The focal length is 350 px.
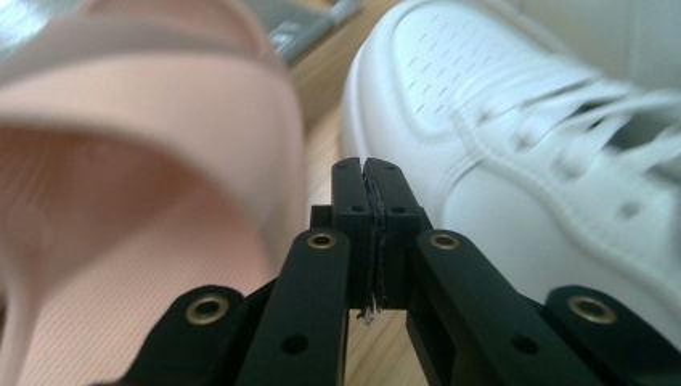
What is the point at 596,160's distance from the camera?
91mm

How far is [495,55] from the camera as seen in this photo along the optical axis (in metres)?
0.142

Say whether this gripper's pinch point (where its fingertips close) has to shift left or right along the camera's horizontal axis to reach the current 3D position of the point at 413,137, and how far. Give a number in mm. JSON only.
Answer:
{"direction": "right", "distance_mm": 23}

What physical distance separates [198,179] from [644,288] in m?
0.172

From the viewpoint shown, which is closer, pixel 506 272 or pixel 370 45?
pixel 506 272

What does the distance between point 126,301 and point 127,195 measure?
0.051 metres

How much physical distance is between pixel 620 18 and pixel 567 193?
4.88 inches

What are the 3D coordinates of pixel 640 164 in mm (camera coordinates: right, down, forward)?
(74, -7, 86)

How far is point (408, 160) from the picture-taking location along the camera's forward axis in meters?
0.131

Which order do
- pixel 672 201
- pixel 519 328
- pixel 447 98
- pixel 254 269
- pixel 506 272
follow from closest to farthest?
pixel 519 328 → pixel 672 201 → pixel 506 272 → pixel 447 98 → pixel 254 269

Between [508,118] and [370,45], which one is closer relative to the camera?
[508,118]

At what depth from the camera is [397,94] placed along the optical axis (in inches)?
5.51

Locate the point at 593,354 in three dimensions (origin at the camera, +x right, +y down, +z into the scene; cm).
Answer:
(3.6, 2.3, 4.9)

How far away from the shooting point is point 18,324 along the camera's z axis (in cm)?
14.0

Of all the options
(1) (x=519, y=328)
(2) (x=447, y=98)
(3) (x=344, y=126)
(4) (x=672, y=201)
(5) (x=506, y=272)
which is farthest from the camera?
(3) (x=344, y=126)

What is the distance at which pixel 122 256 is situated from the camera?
156mm

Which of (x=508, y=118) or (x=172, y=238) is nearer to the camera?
(x=508, y=118)

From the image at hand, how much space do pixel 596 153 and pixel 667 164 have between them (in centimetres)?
1.4

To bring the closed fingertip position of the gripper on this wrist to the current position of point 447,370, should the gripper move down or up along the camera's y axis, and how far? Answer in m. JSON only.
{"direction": "down", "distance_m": 0.036}

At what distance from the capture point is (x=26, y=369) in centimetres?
13.3

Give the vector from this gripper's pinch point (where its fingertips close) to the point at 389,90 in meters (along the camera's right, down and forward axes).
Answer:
(0.015, -0.037, 0.035)

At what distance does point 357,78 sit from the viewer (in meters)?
0.162

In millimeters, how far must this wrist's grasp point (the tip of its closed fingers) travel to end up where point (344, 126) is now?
73

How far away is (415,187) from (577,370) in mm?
89

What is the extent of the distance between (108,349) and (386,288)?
126 millimetres

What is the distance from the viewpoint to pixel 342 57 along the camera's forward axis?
0.736ft

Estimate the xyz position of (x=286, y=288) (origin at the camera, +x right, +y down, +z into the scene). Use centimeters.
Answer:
(-0.9, 1.6, 6.0)
